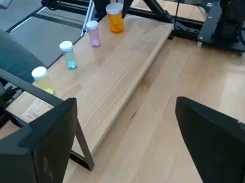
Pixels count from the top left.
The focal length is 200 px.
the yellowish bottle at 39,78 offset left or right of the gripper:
Left by 143 millimeters.
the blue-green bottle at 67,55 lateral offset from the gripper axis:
Left by 107 millimeters.
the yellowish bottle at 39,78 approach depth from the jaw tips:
234 millimeters.
